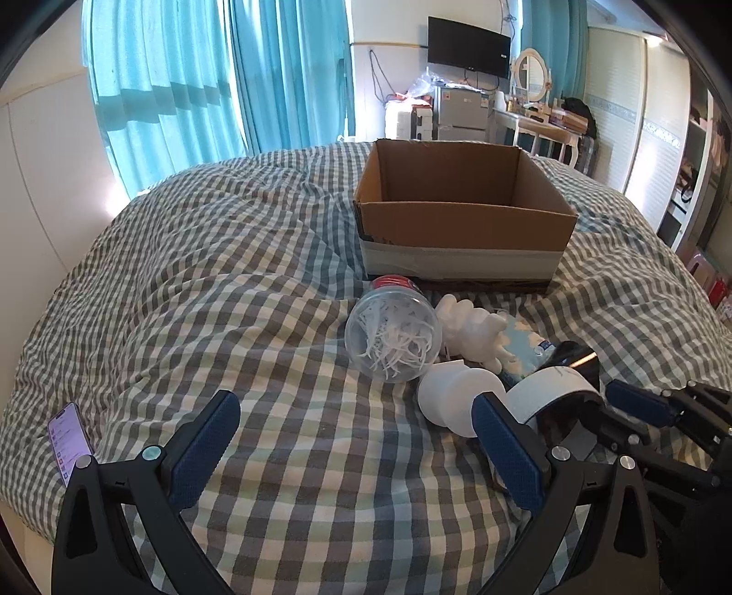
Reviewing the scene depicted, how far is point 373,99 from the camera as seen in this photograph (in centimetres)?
174.5

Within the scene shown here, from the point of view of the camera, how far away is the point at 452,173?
358 millimetres

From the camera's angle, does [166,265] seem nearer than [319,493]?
No

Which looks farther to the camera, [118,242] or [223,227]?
[118,242]

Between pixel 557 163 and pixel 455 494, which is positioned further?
pixel 557 163

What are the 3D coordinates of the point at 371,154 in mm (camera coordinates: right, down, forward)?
(19, -198, 308)

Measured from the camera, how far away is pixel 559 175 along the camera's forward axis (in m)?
0.537

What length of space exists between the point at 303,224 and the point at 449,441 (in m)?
0.311

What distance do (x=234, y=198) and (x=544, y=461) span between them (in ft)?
1.438

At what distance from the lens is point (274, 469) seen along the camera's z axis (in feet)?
0.376

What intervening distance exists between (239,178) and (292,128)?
1.941 meters

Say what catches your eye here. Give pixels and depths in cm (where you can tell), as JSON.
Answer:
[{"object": "open cardboard box", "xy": [462, 215], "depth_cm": 22.2}, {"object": "white tape ring", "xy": [554, 389]}, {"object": "phone", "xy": [71, 442]}, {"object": "white bottle", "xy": [458, 398], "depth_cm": 13.7}]

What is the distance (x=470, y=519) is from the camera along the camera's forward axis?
4.40 inches

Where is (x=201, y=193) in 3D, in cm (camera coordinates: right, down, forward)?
(-24.9, -19.5, 37.4)

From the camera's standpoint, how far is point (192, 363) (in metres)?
0.154

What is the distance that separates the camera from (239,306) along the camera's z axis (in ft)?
0.627

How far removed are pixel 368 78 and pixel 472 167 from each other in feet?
6.696

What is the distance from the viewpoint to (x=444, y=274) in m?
0.276
